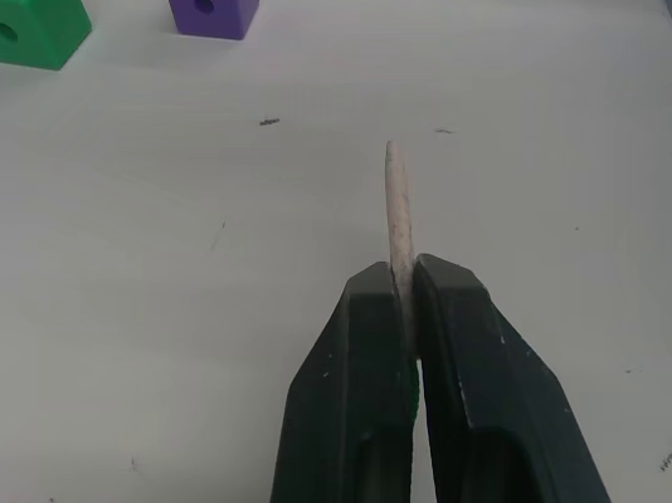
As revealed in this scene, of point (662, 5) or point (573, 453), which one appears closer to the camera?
point (573, 453)

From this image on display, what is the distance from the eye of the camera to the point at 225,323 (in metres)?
0.135

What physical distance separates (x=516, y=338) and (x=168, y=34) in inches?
7.72

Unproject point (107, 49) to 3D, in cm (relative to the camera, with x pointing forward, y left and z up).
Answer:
(20.2, 9.3, 8.2)

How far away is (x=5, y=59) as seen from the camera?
0.640ft

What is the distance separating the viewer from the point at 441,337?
7.1 centimetres

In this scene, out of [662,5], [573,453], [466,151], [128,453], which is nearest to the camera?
[573,453]

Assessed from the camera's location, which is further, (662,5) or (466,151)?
(662,5)

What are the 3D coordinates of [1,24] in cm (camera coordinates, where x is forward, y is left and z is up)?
(18.3, 12.3, 8.4)

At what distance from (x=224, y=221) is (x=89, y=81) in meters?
0.091

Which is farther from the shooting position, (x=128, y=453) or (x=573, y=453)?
(x=128, y=453)

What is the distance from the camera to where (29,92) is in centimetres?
18.8

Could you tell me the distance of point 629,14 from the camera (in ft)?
0.714

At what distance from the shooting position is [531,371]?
0.218 feet

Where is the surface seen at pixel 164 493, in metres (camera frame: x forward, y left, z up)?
(0.113, 0.038, -0.053)

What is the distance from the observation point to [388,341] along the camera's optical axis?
2.76 inches

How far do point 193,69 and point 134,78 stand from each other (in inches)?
0.88

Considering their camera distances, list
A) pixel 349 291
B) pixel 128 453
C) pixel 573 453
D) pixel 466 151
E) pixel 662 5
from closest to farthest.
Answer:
pixel 573 453
pixel 349 291
pixel 128 453
pixel 466 151
pixel 662 5

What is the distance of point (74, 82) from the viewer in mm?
191

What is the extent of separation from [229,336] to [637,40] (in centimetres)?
21.1

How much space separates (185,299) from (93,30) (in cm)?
14.1

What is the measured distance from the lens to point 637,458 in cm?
11.6

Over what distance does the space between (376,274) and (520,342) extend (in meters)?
0.027
